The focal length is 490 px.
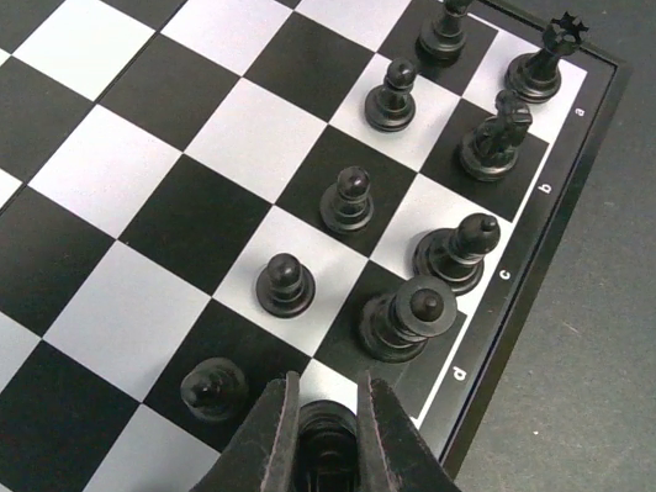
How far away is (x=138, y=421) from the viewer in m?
0.120

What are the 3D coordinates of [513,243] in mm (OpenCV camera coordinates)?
(54, -1, 141)

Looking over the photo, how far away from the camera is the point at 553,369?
0.482ft

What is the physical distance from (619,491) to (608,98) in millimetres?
122

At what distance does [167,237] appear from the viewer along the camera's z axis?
135mm

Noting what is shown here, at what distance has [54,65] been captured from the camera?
14.8 centimetres

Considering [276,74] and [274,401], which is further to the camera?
[276,74]

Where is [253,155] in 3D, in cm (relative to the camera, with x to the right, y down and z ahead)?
(-2.2, -2.7, 14.4)

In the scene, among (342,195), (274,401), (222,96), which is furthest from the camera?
(222,96)

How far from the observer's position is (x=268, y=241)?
0.136 metres

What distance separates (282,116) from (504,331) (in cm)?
9.0

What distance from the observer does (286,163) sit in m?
0.144

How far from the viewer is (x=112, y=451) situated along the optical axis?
118 millimetres

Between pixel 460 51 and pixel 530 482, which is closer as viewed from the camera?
pixel 530 482

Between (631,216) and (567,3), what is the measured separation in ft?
0.298

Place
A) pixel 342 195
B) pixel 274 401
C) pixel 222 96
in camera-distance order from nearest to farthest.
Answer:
pixel 274 401
pixel 342 195
pixel 222 96

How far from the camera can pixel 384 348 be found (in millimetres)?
122

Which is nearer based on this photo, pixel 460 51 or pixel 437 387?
pixel 437 387

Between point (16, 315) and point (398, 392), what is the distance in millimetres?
102

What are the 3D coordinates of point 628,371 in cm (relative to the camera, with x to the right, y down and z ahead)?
(9.2, 3.9, 14.8)

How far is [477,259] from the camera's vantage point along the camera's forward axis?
4.63 inches

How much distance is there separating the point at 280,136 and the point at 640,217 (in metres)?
0.125
